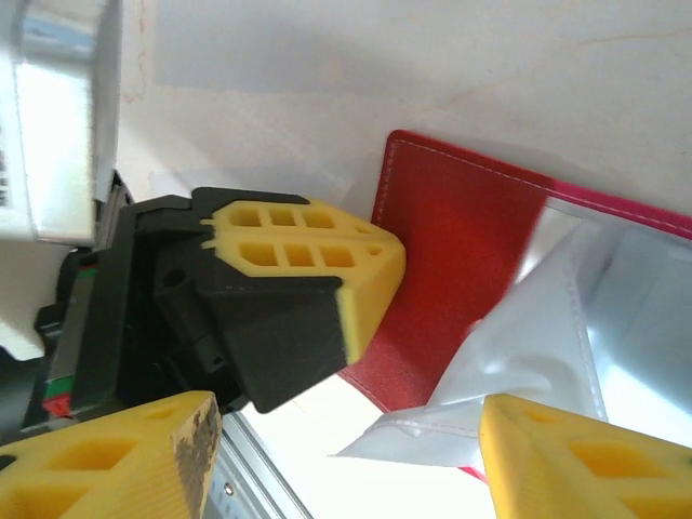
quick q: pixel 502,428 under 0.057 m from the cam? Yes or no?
no

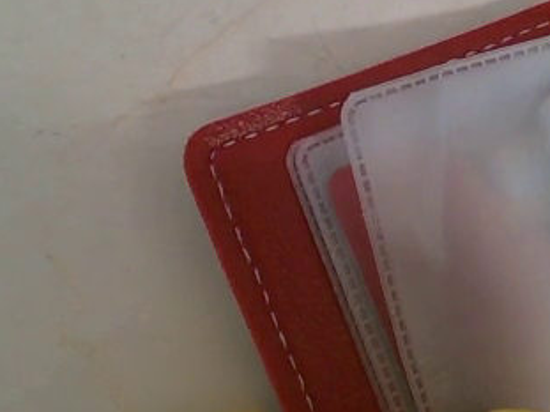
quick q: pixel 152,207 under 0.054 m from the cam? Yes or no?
no

